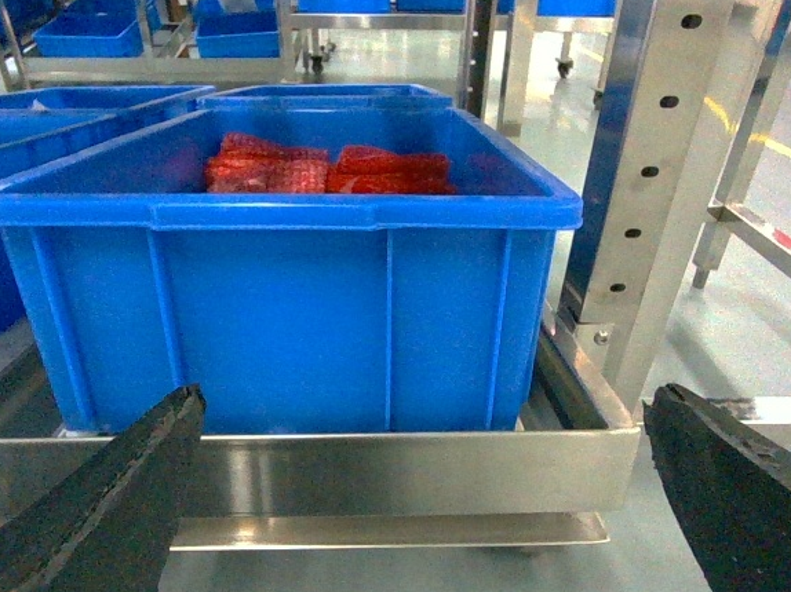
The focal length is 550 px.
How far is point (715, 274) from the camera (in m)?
1.226
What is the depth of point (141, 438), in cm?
8.1
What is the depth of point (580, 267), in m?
0.461
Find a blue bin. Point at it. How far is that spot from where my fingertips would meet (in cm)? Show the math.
Where the fingertips would meet: at (421, 401), depth ≈ 10.1 cm
Blue bin: at (321, 313), depth ≈ 33.2 cm
Ahead = object depth - fingertip depth = 33.2 - 10.1 = 23.1 cm
Right of the fingertips ≈ -3.9 cm
Down from the fingertips ≈ -0.1 cm
Total distance = √(ahead² + right² + down²) = √(23.1² + (-3.9)² + (-0.1)²) = 23.4 cm
